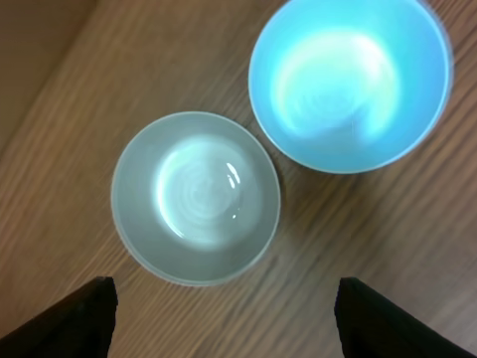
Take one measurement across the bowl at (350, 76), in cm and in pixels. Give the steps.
Real size ≈ 12.0 cm
Edge pixels: (249, 87), (450, 87)
Apparent size = 450 - 249 = 201 px
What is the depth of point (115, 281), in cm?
29.0
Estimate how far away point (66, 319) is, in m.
0.068
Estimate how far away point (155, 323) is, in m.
0.284
